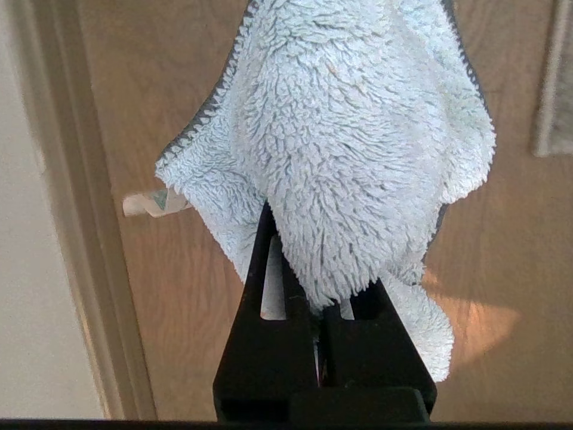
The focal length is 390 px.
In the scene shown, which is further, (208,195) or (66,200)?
(66,200)

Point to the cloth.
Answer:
[347,149]

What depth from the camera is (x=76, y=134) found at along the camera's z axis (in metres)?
0.350

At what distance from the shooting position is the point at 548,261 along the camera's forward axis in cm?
37.4

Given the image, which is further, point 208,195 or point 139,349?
point 139,349

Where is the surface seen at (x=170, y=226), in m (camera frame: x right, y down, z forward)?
(-0.125, 0.012, 0.411)

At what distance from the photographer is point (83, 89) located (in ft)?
1.166

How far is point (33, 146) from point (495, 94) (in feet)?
1.253

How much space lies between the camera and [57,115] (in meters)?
0.330

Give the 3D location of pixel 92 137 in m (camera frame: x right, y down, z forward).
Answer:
(-0.189, -0.075, 0.370)

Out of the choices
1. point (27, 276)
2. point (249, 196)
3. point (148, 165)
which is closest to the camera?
point (249, 196)

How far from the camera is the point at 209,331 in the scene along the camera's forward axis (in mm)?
454

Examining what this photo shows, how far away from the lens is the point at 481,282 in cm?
39.1

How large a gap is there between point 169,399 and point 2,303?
0.930 feet

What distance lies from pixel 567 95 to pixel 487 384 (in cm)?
29.9

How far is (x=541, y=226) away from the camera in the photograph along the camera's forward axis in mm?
364

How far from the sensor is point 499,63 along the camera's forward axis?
322mm

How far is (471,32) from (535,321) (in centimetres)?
28.1
